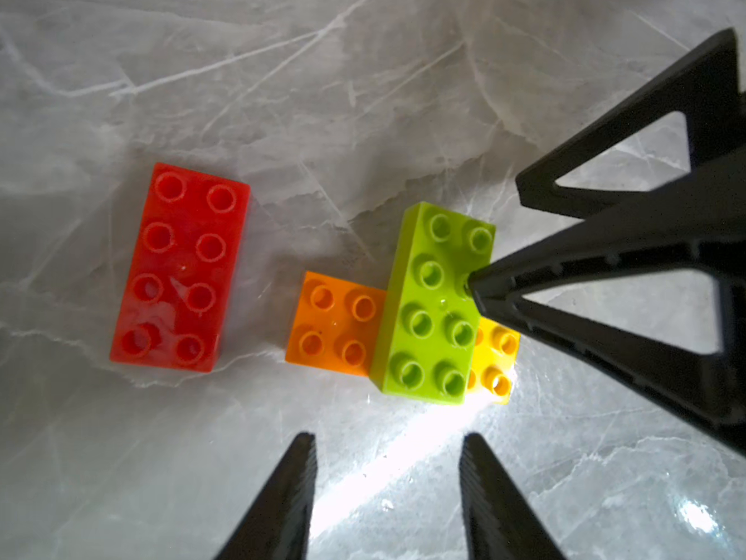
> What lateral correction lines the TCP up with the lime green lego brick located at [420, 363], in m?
Right 0.012 m.
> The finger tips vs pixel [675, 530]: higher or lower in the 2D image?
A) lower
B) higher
B
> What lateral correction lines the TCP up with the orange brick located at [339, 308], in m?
Left 0.018 m.
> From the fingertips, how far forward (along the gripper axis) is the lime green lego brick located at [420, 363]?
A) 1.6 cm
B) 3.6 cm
B
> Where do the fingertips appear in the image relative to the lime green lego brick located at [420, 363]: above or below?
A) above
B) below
B
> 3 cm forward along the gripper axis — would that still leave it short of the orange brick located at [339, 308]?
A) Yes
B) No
A
